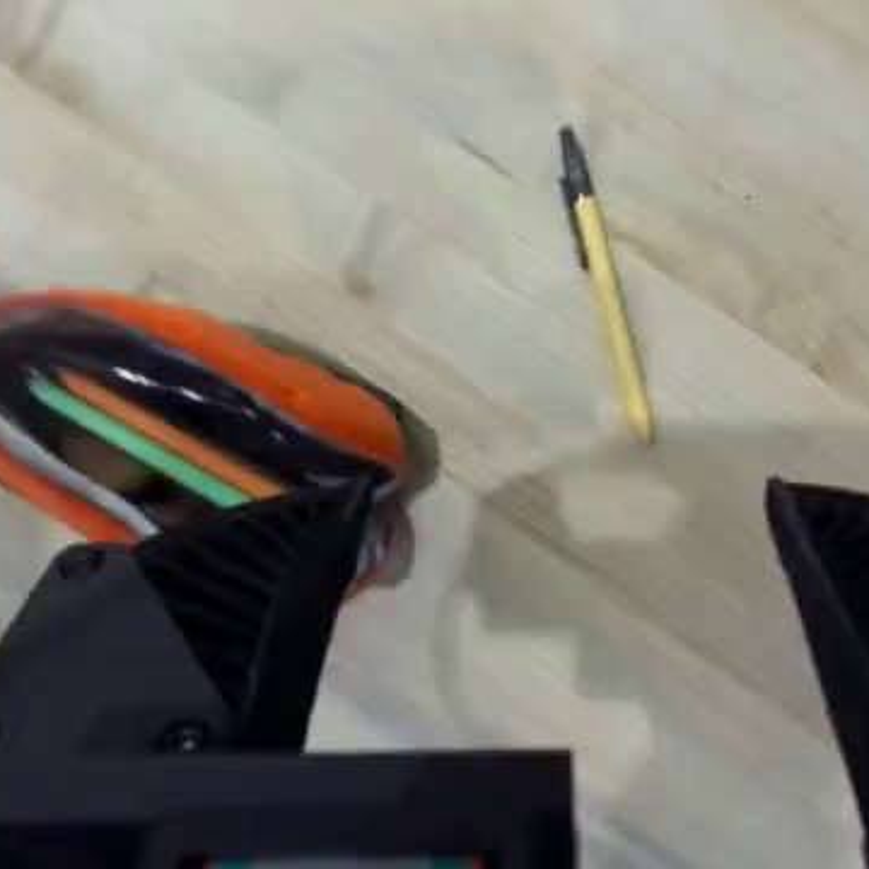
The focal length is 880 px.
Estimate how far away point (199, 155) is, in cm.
42.2
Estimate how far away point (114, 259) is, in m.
0.423
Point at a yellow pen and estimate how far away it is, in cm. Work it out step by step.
Pixel: (595, 257)
Opposite edges: (563, 129), (642, 440)
Apparent span = sqrt((642 - 563)^2 + (440 - 129)^2) = 321 px
True span: about 14.8 cm
Depth = focal length * true span / apparent span = 880 * 14.8 / 321 = 40.6 cm
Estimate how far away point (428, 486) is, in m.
0.414
